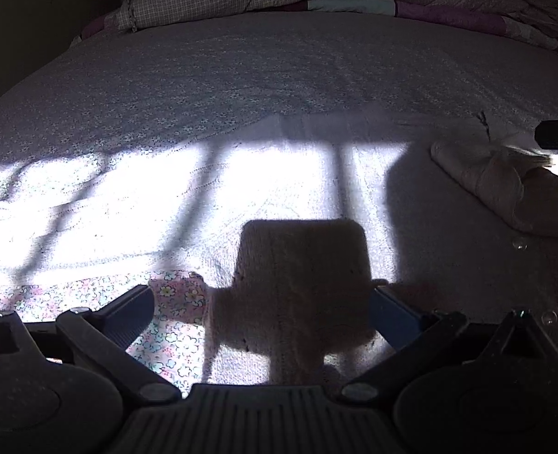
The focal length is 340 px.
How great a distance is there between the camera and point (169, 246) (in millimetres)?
242

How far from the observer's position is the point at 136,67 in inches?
21.26

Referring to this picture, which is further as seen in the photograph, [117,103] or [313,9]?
[313,9]

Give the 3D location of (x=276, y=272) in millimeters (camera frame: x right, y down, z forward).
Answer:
(-2, 29, 223)

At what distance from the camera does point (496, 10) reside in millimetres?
892

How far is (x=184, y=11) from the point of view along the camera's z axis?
2.556 ft

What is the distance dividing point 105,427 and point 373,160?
0.308 m

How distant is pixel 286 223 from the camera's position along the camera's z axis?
0.253m

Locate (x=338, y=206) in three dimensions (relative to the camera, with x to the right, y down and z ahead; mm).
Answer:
(46, -16, 268)

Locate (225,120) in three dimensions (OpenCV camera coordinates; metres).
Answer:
(-0.060, -0.121, 0.376)

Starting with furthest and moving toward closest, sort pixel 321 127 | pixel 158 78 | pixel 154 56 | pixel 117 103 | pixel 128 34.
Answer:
pixel 128 34 > pixel 154 56 > pixel 158 78 > pixel 117 103 > pixel 321 127

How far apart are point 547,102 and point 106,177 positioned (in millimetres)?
703

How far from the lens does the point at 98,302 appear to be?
207 millimetres

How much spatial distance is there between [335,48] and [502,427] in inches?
26.13

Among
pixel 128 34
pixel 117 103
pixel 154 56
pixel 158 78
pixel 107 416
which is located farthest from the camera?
pixel 128 34

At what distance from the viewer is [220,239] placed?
0.245 metres

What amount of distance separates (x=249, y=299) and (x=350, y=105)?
11.58 inches

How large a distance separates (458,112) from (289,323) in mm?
374

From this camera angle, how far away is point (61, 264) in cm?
22.8

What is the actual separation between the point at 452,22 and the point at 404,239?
3.429 ft

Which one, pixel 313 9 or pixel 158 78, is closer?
pixel 158 78

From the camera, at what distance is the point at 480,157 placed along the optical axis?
0.933 feet
